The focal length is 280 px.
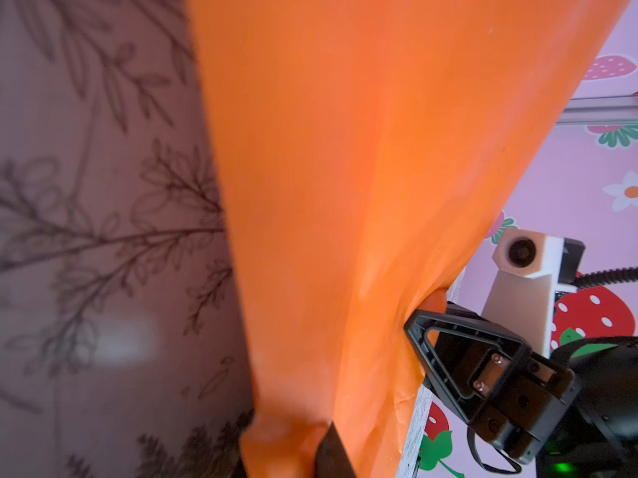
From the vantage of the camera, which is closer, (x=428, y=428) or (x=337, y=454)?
(x=337, y=454)

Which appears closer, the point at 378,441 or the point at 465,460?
the point at 378,441

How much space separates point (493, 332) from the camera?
19.2cm

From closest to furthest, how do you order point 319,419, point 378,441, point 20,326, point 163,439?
point 20,326, point 163,439, point 319,419, point 378,441

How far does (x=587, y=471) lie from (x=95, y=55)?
35.8 cm

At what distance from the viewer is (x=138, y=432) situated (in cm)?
5.3

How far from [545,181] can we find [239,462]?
0.71 meters

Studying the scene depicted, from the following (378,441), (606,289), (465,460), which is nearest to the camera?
(378,441)

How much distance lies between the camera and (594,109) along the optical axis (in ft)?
1.77

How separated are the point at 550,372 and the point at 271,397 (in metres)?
0.20

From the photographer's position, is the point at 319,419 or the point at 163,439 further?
the point at 319,419

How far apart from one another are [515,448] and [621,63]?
0.53 meters

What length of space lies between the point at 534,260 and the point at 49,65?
267 millimetres

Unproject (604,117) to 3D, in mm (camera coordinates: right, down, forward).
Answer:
(486, -194, 538)

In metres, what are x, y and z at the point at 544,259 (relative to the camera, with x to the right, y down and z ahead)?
(0.158, 0.014, 0.213)

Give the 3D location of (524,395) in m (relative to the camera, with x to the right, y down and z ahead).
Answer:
(0.133, 0.096, 0.194)

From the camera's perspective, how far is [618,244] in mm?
528

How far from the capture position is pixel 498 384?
0.645 ft

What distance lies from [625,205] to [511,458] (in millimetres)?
556

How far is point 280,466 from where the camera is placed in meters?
0.07

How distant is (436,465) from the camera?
0.65 metres

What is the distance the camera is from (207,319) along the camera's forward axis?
63mm

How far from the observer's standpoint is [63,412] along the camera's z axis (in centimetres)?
4.2
